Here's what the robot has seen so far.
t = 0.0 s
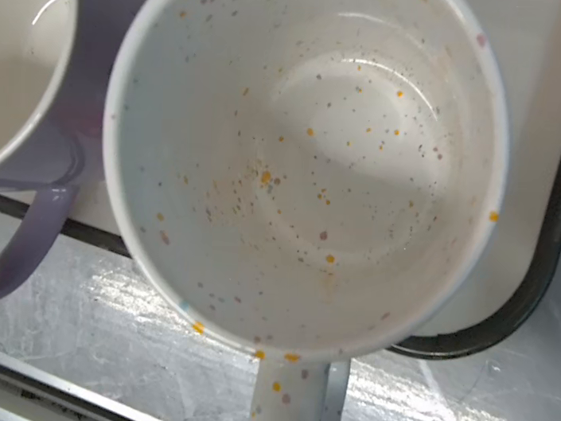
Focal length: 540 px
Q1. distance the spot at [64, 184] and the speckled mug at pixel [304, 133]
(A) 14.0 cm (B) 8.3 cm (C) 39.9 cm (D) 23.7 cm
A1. B

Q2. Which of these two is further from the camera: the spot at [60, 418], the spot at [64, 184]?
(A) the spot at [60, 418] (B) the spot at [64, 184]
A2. A

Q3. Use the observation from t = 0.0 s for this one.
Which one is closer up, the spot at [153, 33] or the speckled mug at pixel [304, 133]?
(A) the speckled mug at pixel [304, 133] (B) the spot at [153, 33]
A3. B

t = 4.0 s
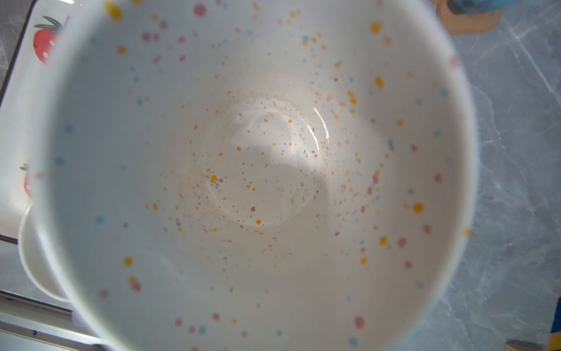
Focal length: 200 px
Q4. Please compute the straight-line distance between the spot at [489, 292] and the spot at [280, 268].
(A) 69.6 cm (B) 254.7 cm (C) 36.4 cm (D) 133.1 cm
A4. C

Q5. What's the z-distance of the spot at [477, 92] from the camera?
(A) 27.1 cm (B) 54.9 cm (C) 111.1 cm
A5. A

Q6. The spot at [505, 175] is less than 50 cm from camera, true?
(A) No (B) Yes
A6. B

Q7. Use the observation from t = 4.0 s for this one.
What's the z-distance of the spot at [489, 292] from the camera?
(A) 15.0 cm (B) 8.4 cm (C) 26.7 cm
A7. C

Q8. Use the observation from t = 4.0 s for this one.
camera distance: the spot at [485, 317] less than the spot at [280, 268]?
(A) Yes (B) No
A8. B

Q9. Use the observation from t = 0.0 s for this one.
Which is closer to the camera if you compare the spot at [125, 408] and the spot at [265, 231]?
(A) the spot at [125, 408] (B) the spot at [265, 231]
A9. B

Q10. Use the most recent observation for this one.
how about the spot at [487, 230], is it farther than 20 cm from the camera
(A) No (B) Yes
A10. B

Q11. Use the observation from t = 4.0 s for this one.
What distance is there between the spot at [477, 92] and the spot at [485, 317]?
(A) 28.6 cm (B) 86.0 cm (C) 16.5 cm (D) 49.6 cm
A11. A

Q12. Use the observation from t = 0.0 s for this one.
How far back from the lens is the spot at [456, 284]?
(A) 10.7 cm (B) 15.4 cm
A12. A

